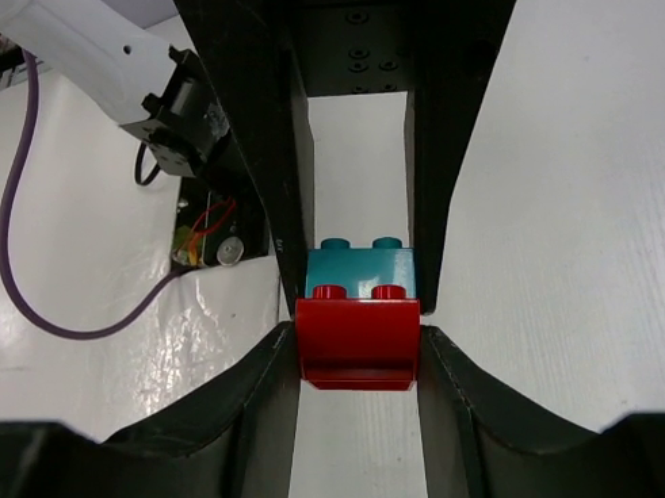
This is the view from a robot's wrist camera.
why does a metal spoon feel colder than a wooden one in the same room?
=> metal conducts heat away from your hand faster than wood does.
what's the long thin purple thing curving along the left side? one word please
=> cable
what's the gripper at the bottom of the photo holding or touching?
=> a red toy brick
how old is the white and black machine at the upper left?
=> can't tell from the photo
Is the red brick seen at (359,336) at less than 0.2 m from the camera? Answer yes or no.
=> Yes
